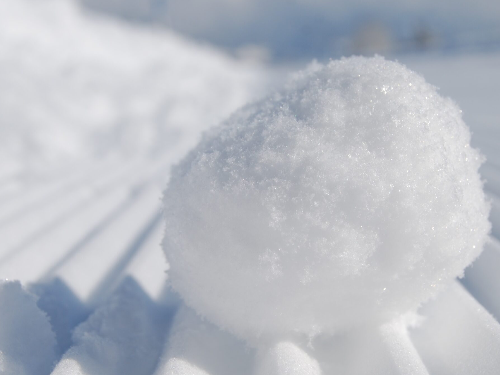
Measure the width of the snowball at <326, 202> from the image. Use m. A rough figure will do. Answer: 0.09
